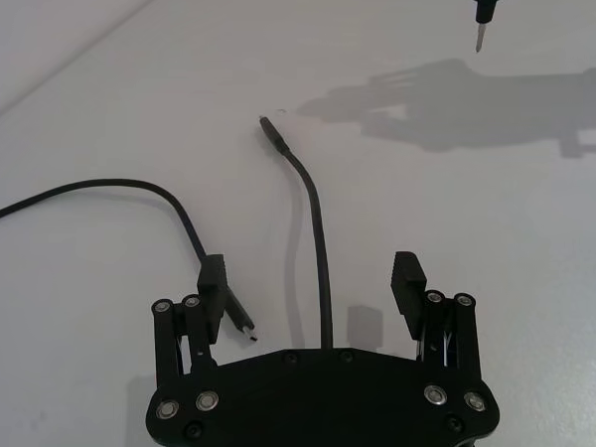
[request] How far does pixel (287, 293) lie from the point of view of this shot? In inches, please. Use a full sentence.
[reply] Measured from the camera, pixel (287, 293) is 8 inches away.
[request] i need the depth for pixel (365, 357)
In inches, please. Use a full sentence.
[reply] From where the picture was taken, pixel (365, 357) is about 4 inches away.
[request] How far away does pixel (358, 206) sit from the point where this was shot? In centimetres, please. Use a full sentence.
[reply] Seen from the camera, pixel (358, 206) lies at a depth of 22 centimetres.
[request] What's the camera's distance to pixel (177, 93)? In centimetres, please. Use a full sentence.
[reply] Pixel (177, 93) has a depth from the camera of 31 centimetres.
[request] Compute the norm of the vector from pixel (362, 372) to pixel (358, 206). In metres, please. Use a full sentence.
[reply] Going straight from pixel (362, 372) to pixel (358, 206) covers 0.13 metres.
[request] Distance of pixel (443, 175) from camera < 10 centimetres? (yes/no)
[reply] No
